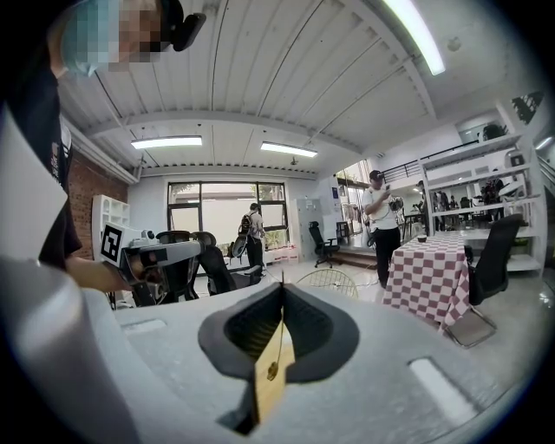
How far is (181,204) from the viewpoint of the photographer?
332.7cm

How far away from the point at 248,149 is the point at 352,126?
95.11 inches

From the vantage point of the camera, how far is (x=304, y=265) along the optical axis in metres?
3.387

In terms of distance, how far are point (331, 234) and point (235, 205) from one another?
3352 mm

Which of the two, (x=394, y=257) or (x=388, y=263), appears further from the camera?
(x=388, y=263)

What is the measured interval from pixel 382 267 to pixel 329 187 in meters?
4.166

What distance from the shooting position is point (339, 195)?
548.4cm

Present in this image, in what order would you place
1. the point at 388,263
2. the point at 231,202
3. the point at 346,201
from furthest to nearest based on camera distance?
the point at 346,201 → the point at 231,202 → the point at 388,263

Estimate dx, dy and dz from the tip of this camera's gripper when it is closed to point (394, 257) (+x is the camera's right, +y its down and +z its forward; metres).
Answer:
(1.074, 0.319, 0.858)

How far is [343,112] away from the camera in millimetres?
1871

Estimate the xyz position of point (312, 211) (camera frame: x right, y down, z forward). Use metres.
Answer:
(1.057, -0.197, 4.115)

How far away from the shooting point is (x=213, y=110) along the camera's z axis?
162.7 centimetres

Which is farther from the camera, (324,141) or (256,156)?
(256,156)

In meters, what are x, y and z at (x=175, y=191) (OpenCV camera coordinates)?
(-3.105, -0.779, 3.276)

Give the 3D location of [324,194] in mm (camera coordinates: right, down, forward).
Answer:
(1835, -920, 5127)

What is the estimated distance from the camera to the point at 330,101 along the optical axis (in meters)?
1.659

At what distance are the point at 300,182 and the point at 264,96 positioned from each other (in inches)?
132.20

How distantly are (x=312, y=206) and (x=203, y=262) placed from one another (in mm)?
3556

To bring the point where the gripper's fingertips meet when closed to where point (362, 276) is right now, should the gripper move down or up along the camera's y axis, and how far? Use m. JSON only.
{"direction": "down", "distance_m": 1.134}

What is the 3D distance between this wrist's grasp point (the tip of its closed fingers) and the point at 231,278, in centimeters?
139.5

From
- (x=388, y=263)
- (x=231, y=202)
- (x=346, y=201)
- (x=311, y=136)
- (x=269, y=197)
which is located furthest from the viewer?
(x=346, y=201)

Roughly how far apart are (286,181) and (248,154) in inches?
67.92

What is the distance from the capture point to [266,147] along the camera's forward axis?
7.434 feet

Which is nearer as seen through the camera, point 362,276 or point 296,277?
point 362,276

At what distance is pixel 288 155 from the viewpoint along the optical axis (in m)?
3.406

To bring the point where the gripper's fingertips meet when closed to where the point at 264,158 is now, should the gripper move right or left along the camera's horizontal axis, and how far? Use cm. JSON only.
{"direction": "left", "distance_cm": 42.5}

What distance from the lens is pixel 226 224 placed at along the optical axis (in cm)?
382.9
